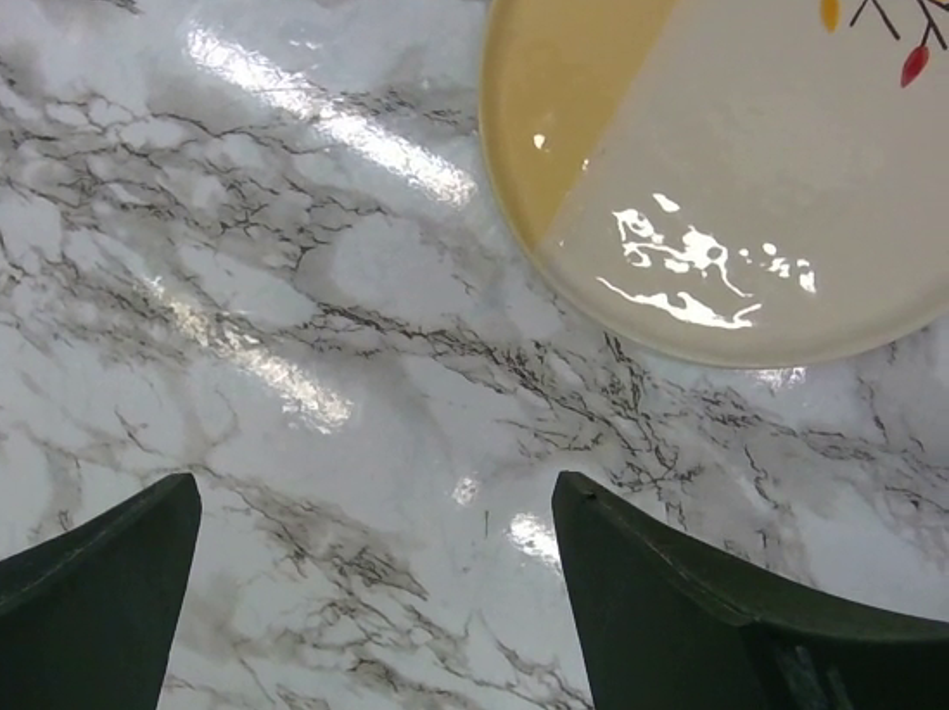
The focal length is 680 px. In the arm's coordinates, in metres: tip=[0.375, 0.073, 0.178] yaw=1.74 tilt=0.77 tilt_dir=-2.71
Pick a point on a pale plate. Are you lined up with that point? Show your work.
Pale plate: at (713, 152)
Where the gripper would land if it went straight down: (472, 394)
Gap right in the picture ≈ 0.094 m
Gap up in the picture ≈ 0.098 m
Picture right, in the arm's axes = (cos(yaw), sin(yaw)) = (cos(1.74), sin(1.74)) = (-0.168, 0.986)
Picture up, in the arm's axes = (-sin(yaw), cos(yaw)) = (-0.986, -0.168)
Move = gap right * picture right + gap up * picture up = 0.094 * (-0.168, 0.986) + 0.098 * (-0.986, -0.168) = (-0.112, 0.076) m
Target = tip + move = (0.375, 0.073) + (-0.112, 0.076) = (0.263, 0.149) m
Length of the move = sqrt((-0.112)^2 + 0.076^2) = 0.135 m
Lined up (within 0.02 m)? 0.135 >= 0.02, so no
